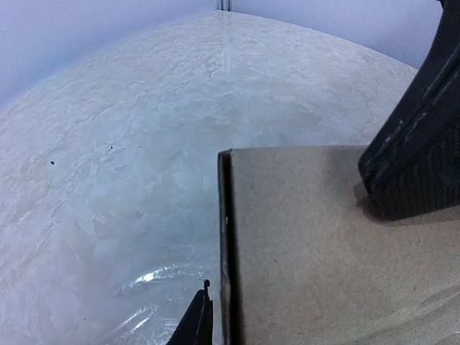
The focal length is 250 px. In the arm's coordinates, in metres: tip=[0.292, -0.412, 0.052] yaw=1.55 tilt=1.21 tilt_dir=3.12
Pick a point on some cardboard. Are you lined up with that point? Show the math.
Cardboard: at (317, 272)
Going straight down, the gripper lands at: (233, 298)
Offset right in the image ≈ 0.017 m
Offset up in the image ≈ -0.011 m (as if seen from straight overhead; perspective puts the point's pixel above the landing spot)
Image right, in the arm's axes = (cos(yaw), sin(yaw)) = (cos(1.55), sin(1.55)) = (0.021, 1.000)
Image up, in the arm's axes = (-sin(yaw), cos(yaw)) = (-1.000, 0.021)
Move = offset right * image right + offset up * image up = 0.017 * (0.021, 1.000) + (-0.011) * (-1.000, 0.021) = (0.011, 0.017) m
Target = tip + move = (0.292, -0.412) + (0.011, 0.017) = (0.303, -0.395) m
Length of the move = sqrt(0.011^2 + 0.017^2) = 0.02025 m
Lined up (within 0.02 m)? 0.02025 >= 0.02, so no
